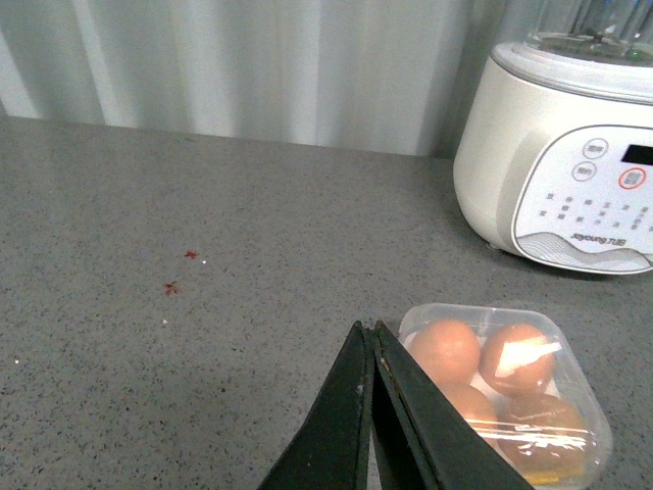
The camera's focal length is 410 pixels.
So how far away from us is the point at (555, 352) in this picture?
23.5 centimetres
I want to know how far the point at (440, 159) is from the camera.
58.9 centimetres
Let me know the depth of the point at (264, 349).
29.1 centimetres
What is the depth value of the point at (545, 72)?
31.3 centimetres
